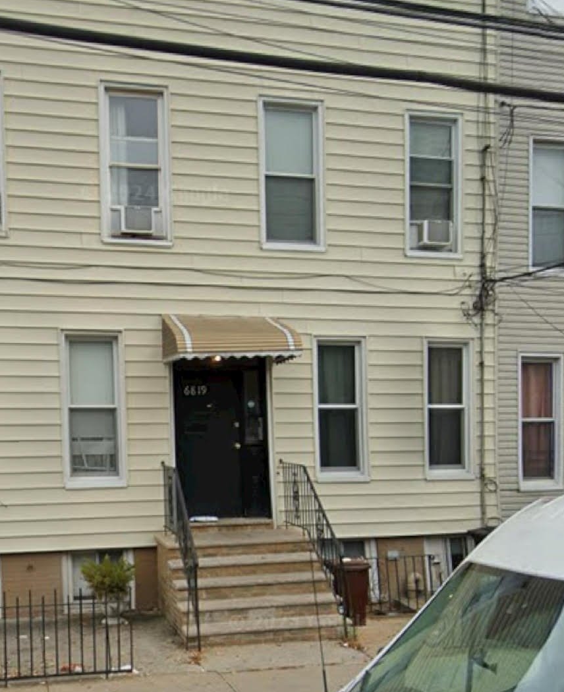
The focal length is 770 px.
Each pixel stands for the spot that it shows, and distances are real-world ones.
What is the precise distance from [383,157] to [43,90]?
4.41 m

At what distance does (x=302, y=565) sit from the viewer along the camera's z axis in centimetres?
853

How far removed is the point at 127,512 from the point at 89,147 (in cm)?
442

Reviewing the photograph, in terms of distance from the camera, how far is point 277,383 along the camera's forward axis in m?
9.86

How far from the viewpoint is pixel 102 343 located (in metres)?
9.30

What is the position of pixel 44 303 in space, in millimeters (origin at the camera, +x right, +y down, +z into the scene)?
(-2810, -502, 8970)

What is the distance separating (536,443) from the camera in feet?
37.0

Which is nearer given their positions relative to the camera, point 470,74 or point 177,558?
point 177,558

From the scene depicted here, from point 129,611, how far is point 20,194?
5061 millimetres

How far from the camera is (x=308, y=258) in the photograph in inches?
392

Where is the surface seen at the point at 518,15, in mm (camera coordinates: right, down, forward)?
(3292, -4612, 10806)

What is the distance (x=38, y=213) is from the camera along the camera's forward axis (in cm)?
896

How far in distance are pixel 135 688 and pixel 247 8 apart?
25.9ft

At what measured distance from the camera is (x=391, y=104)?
10.3 m

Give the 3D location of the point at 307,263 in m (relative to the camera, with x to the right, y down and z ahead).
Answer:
(0.33, -1.06, 9.96)

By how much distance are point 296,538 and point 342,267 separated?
11.5 feet

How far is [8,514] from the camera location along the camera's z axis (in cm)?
877

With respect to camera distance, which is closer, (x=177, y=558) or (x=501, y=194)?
(x=177, y=558)

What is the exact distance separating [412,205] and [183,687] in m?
6.80

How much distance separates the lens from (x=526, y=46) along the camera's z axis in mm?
10921
